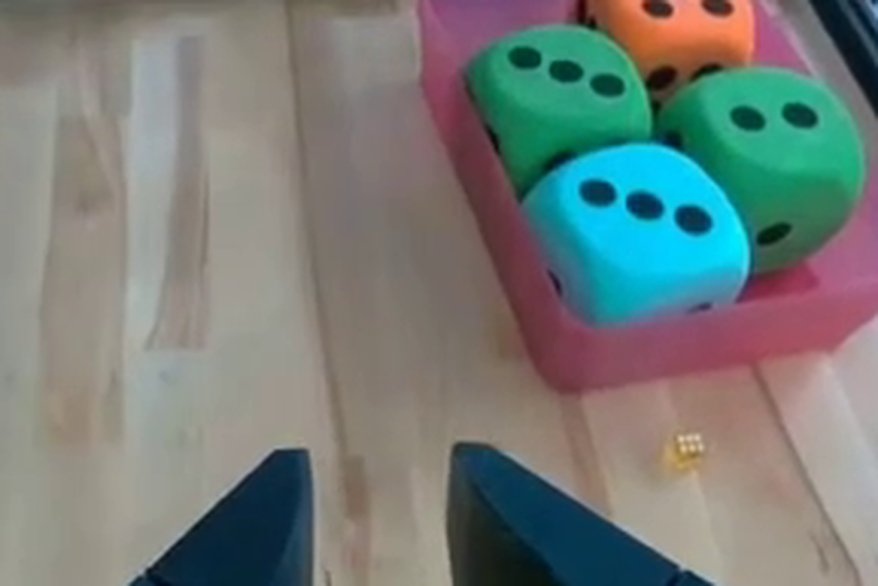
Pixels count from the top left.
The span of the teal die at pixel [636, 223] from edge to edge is 8.6cm.
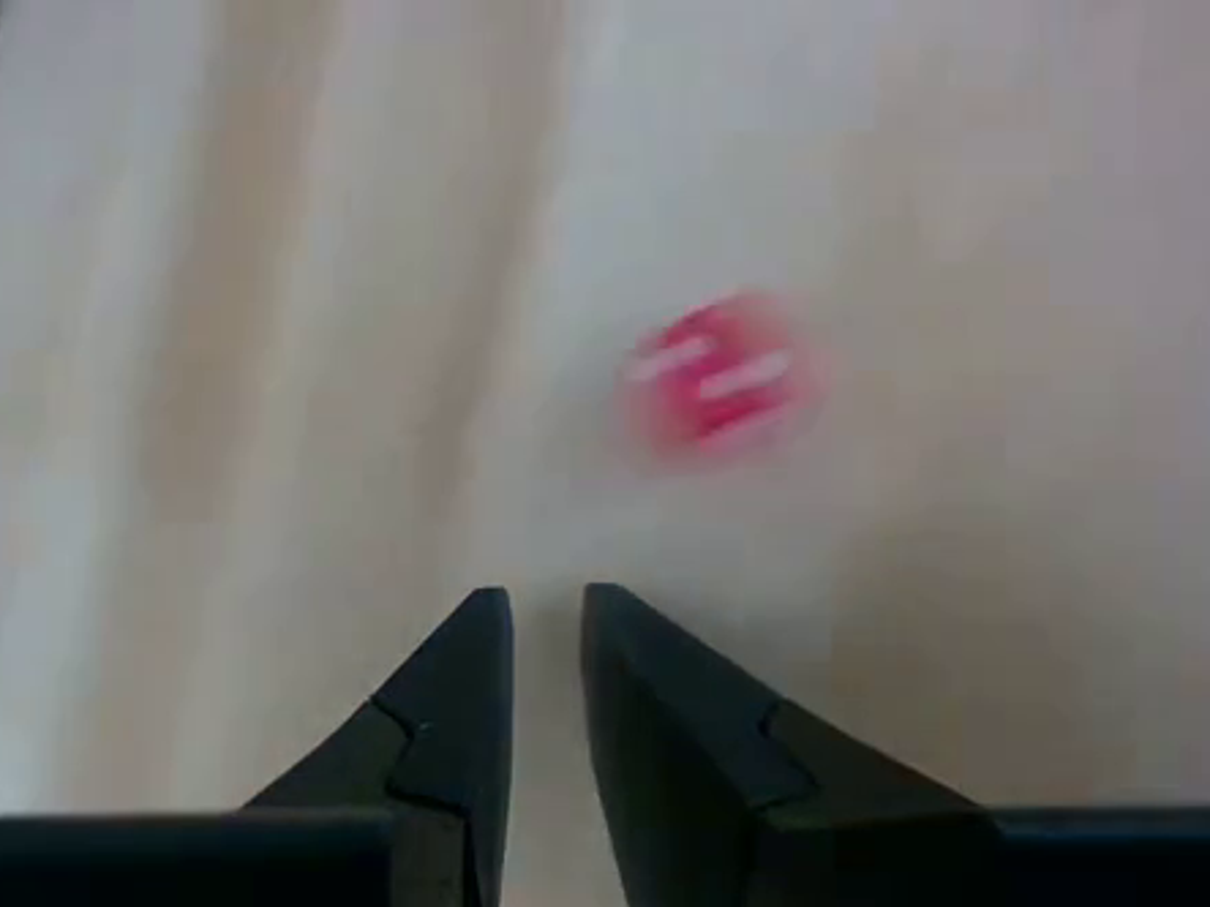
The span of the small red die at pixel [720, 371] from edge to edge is 2.0cm.
